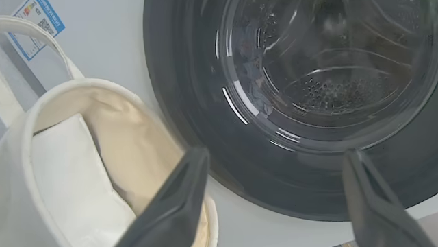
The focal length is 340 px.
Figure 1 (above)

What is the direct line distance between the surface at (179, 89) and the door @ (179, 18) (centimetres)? 9.0 cm.
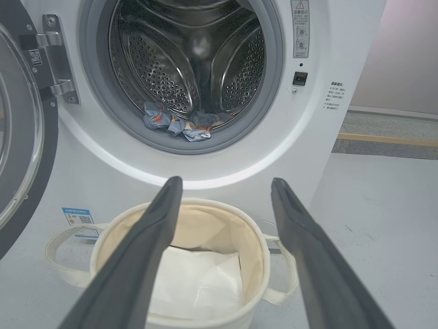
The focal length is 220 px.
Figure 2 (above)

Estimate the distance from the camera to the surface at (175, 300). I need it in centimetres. 46.6 cm.
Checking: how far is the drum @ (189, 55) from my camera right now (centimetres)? 68.7 cm.
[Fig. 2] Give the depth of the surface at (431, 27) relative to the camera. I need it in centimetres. 102.9 cm.
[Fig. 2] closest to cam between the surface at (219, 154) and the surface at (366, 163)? The surface at (219, 154).
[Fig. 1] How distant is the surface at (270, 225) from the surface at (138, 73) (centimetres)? 32.3 cm.
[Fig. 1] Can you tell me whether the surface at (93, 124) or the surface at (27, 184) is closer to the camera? The surface at (27, 184).
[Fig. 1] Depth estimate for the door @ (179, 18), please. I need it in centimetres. 44.8 cm.
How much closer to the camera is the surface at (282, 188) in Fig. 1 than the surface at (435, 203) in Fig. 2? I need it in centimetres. 36.0 cm.
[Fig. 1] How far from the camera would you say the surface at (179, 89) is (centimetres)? 46.2 cm.
